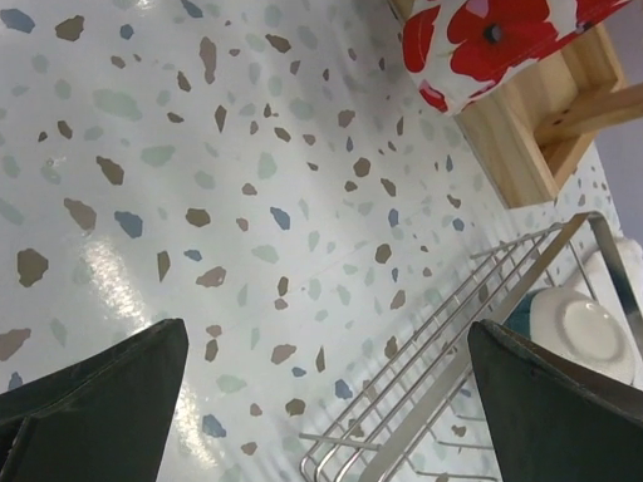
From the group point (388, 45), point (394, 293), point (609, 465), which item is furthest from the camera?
point (388, 45)

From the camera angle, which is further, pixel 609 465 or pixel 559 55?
pixel 559 55

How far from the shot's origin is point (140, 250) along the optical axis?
29.3 centimetres

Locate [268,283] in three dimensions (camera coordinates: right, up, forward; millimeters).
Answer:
(-36, -29, 338)

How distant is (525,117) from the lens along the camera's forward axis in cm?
53.1

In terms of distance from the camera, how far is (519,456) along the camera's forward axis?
108 mm

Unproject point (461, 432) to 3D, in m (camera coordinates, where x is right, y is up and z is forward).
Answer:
(0.125, -0.171, 0.429)

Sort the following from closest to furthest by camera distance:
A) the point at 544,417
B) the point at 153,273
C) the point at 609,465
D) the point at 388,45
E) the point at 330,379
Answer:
the point at 609,465
the point at 544,417
the point at 153,273
the point at 330,379
the point at 388,45

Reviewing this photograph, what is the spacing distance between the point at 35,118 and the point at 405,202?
0.272 m

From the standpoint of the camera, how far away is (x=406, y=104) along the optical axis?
0.436 metres

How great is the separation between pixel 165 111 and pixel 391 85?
0.660 ft

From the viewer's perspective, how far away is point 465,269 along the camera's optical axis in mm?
456

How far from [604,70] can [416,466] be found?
0.487 meters

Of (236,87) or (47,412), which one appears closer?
(47,412)

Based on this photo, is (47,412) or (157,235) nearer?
(47,412)

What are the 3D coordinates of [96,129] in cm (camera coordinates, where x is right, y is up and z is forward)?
(-12.9, 6.3, 28.8)

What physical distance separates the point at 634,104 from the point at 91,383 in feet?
1.679

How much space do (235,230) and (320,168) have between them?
8.6 cm

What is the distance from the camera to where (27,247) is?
0.260 m

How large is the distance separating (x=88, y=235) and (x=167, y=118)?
0.288 feet

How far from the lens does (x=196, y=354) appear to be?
0.997ft

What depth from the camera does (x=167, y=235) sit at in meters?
0.303

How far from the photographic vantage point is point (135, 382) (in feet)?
0.372
